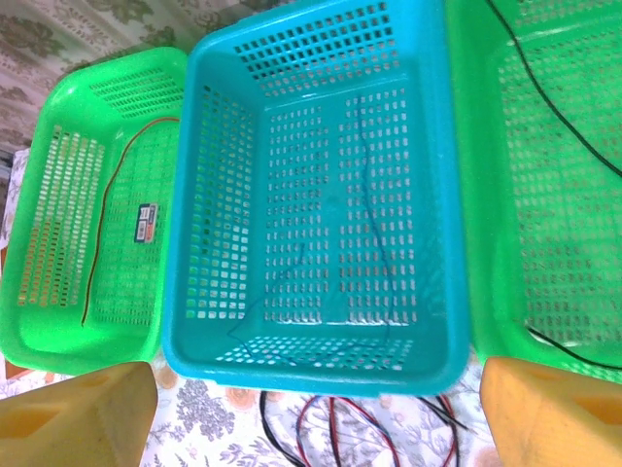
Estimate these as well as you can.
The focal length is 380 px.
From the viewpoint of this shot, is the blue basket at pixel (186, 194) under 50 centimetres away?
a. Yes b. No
a
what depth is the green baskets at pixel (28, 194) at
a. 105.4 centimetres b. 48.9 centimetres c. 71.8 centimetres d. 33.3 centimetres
b
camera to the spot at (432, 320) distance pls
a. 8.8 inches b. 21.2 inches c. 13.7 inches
c
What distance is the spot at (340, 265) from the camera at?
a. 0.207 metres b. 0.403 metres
b
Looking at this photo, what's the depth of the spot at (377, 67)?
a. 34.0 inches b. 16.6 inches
b
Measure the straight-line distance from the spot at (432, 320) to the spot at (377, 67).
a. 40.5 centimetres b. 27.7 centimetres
b
